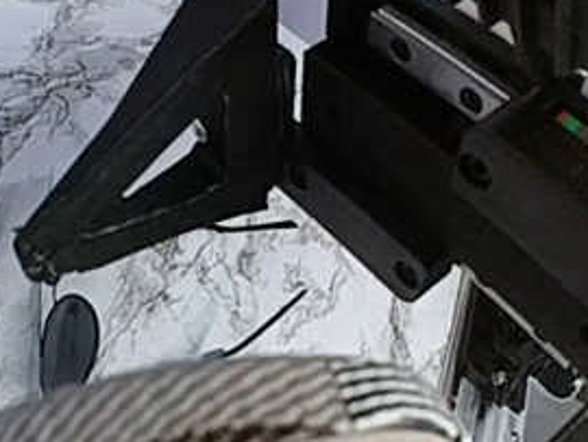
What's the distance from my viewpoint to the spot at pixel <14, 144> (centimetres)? 41.7 cm
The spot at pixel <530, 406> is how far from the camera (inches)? 22.1 in
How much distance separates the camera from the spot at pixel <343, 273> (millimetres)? 516 mm
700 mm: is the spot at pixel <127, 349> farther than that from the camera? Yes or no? No
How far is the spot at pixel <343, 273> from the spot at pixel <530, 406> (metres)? 0.197 m
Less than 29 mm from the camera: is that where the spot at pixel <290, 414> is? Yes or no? No
